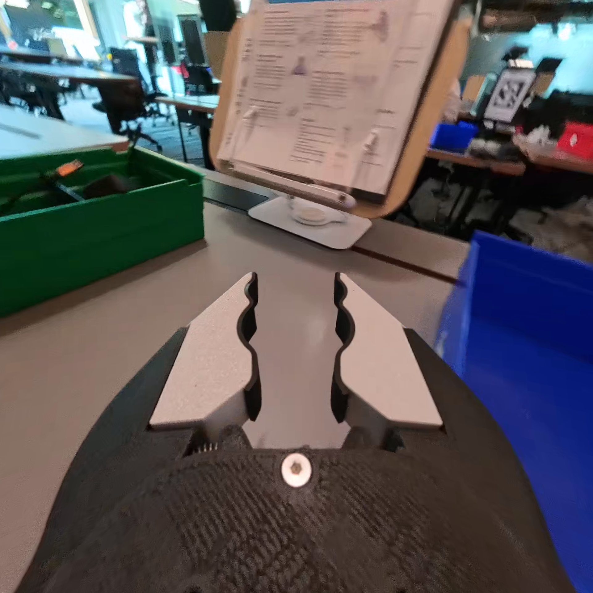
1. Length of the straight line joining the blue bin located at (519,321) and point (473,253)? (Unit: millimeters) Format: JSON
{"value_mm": 134}
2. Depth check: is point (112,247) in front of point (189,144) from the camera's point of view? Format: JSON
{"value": true}
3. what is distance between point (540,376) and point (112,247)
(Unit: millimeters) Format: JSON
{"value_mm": 529}
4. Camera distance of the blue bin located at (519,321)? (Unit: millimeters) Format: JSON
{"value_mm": 318}
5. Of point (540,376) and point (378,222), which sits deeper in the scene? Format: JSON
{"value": "point (378,222)"}
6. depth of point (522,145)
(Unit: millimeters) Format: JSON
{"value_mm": 1346}
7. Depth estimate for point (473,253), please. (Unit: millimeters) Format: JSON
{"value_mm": 266}
